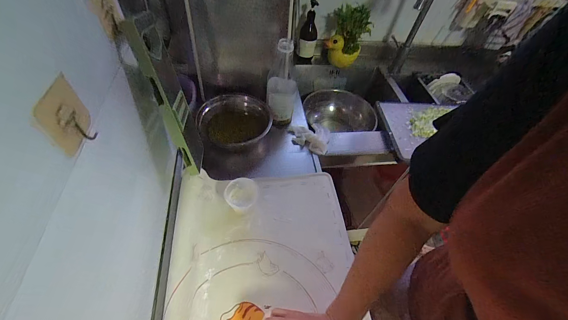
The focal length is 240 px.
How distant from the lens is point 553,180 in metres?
0.171

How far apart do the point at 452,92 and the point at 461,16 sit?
39.0 centimetres

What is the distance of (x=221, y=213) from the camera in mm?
563

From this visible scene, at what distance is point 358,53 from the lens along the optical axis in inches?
40.00

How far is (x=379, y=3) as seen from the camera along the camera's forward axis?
99.2 centimetres

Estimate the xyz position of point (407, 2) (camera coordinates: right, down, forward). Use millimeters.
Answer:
(509, -652, 1007)

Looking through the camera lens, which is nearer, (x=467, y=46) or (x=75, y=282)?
(x=75, y=282)

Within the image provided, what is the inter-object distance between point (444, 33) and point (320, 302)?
1289mm

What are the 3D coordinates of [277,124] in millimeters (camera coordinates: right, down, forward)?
(-21, -110, 755)

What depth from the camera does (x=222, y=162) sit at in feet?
2.234

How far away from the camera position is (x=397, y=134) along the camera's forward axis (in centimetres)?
78.5

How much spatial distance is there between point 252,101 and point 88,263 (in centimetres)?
54.7

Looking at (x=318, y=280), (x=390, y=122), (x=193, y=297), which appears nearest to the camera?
(x=193, y=297)

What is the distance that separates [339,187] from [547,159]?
126.8 centimetres

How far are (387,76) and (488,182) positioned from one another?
0.939m

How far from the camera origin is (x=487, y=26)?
99.2 cm

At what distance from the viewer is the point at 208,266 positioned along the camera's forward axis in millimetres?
500

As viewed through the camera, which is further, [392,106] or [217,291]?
[392,106]

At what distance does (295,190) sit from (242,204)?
0.470 ft

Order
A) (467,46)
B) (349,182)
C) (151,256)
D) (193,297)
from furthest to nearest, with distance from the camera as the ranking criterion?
(349,182), (467,46), (151,256), (193,297)

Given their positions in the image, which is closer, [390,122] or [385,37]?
[390,122]

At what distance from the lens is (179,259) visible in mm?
494

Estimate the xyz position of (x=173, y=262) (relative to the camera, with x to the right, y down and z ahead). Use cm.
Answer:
(-22.0, 20.4, 48.5)
